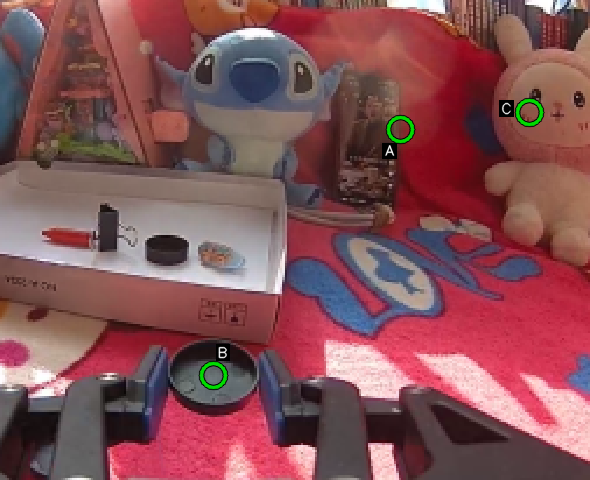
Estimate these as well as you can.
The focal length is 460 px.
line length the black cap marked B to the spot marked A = 46.8 cm.
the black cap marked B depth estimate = 14.5 cm.
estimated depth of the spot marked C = 47.3 cm.
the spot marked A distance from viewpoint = 54.6 cm.
